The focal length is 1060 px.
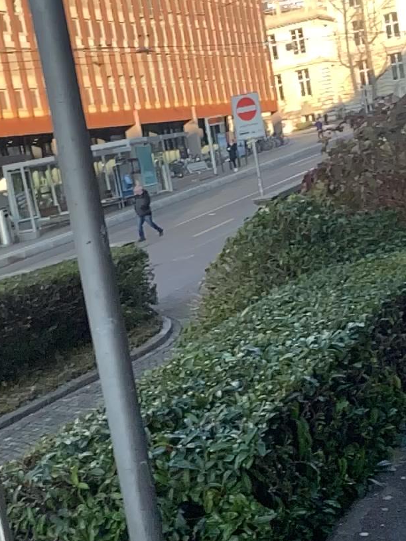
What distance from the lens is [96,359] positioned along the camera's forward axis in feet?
11.6

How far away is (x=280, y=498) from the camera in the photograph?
4.42 meters

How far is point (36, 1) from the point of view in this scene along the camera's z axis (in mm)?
3361

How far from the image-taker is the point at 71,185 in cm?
345

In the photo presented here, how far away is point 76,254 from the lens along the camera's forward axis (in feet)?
11.3

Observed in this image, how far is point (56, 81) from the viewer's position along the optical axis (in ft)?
11.3

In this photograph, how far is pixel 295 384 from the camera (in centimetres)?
479

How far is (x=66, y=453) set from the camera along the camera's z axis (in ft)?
14.7
